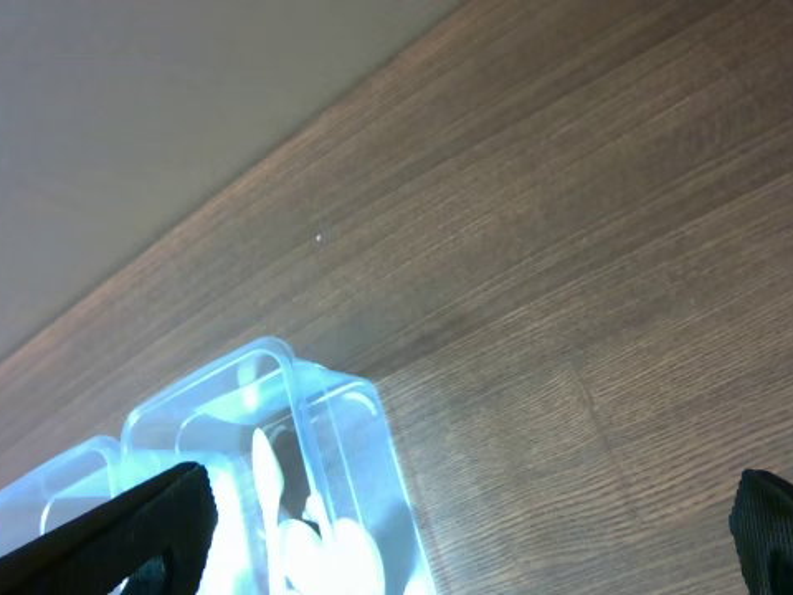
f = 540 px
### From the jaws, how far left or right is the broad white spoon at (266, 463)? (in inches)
left 5.8 in

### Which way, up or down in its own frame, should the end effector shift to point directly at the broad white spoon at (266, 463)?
down

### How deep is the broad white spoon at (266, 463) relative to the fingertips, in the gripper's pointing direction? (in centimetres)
~22.4 cm

